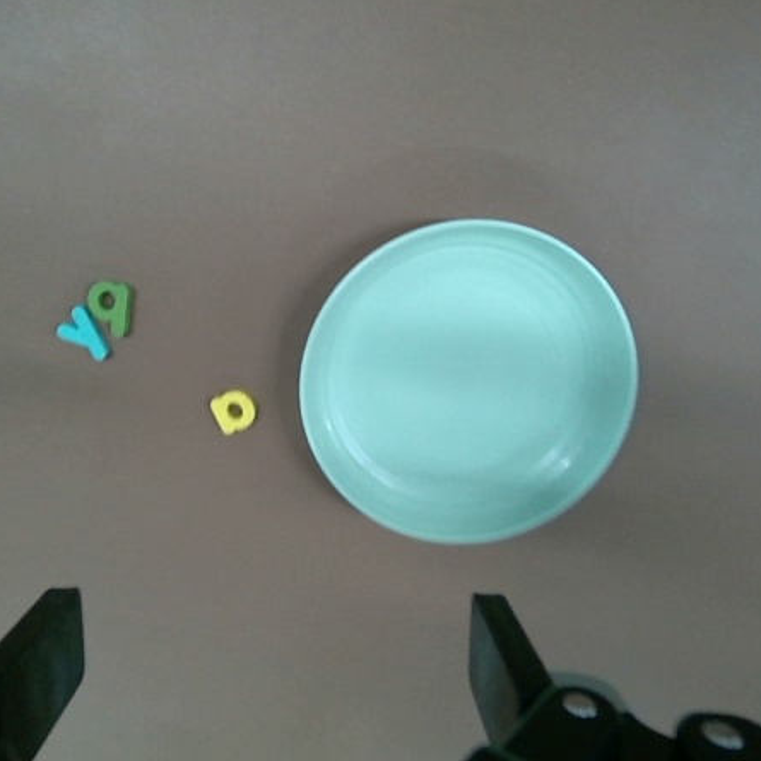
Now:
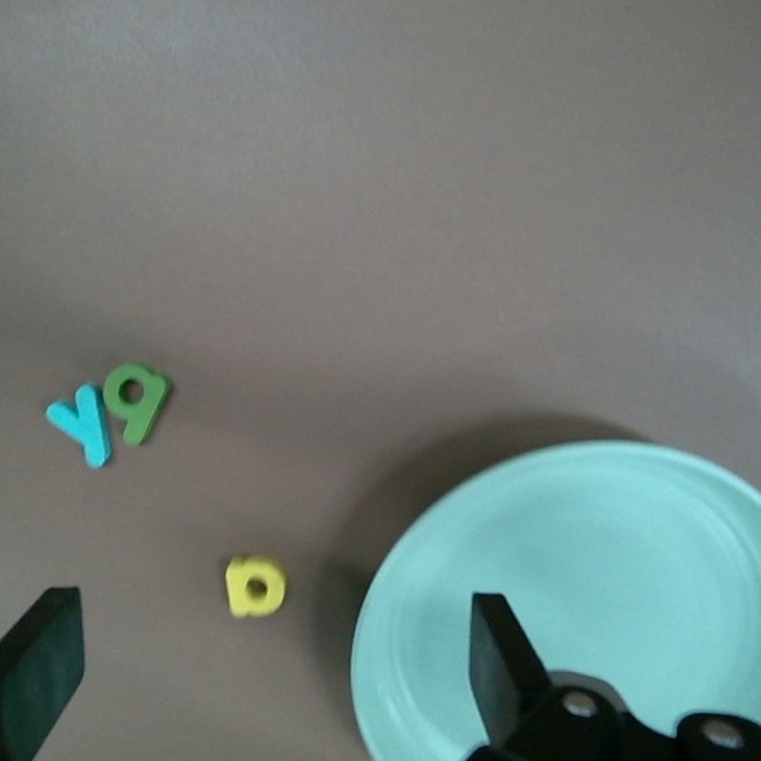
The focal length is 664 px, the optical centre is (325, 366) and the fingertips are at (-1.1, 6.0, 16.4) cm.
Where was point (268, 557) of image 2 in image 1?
[236, 387]
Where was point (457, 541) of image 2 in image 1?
[356, 332]
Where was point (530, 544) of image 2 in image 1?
[408, 322]
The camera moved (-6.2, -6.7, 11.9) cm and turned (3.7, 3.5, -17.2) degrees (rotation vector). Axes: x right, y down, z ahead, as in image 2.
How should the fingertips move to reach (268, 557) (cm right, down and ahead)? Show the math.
Same point in image 1: (236, 387)
Lens distortion: small
Without the rotation = (236, 387) rotated by (-3.7, -3.5, 17.2) degrees = (186, 396)
Disparity in y = 396 - 557 = -161 px
Pixels from centre = 396 - 366 = 30 px
Depth = (focal length × move down - pixels from centre × move ahead) / disparity = (664 × (-6.7) - 30 × 11.9) / (-161) = (-4448.8 - 357) / (-161) = -4805.8 / (-161) = 29.8 cm
Right of the camera = (x - centre x) × depth / focal length = (268 - 325) × 29.8 / 664 = -2.6 cm
Down from the camera = (y - centre y) × depth / focal length = (557 - 366) × 29.8 / 664 = 8.6 cm
Offset = (right, down, depth) - fingertips = (-2.6, 8.6, 29.8) - (-1.1, 6.0, 16.4) = (-1.5, 2.6, 13.4) cm
If I closed now, would that point be between the fingertips? no
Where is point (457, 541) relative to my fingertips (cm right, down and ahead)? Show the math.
Same point in image 1: (356, 332)
Lens distortion: small
Without the rotation = (356, 332) rotated by (-3.7, -3.5, 17.2) degrees = (318, 379)
Disparity in y = 379 - 541 = -162 px
Pixels from centre = 379 - 366 = 13 px
Depth = (focal length × move down - pixels from centre × move ahead) / disparity = (664 × (-6.7) - 13 × 11.9) / (-162) = (-4448.8 - 154.7) / (-162) = -4603.5 / (-162) = 28.4 cm
Right of the camera = (x - centre x) × depth / focal length = (457 - 325) × 28.4 / 664 = 5.6 cm
Down from the camera = (y - centre y) × depth / focal length = (541 - 366) × 28.4 / 664 = 7.5 cm
Offset = (right, down, depth) - fingertips = (5.6, 7.5, 28.4) - (-1.1, 6.0, 16.4) = (6.7, 1.5, 12.0) cm
If I closed now, would that point be between the fingertips? no
